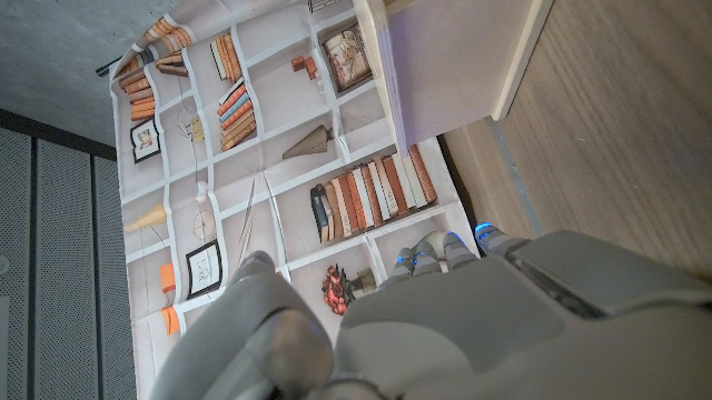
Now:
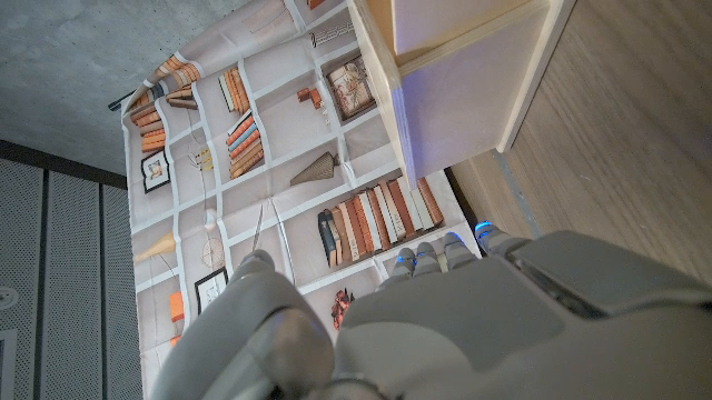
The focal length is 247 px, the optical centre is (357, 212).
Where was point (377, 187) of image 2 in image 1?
[372, 163]
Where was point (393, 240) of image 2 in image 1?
[385, 217]
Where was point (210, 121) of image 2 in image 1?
[201, 89]
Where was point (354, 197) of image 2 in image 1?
[347, 172]
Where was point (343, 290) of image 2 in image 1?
[334, 266]
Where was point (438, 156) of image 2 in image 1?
[430, 121]
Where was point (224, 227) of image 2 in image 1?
[215, 199]
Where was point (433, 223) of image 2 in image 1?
[426, 201]
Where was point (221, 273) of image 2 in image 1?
[213, 246]
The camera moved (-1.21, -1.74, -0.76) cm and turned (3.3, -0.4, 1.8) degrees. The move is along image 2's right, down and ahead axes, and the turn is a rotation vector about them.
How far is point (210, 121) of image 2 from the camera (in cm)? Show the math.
Same point in image 1: (201, 89)
Lens distortion: small, but non-square pixels can throw off triangulation
Depth by eye ≈ 71.0 cm
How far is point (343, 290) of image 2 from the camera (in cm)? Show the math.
Same point in image 1: (334, 266)
Lens distortion: small
Without the rotation = (334, 266) rotated by (-3.3, 0.4, -1.8) degrees = (337, 282)
Shift in y = 282 - 290 = -8 px, too small to triangulate
Depth by eye ≈ 51.9 cm
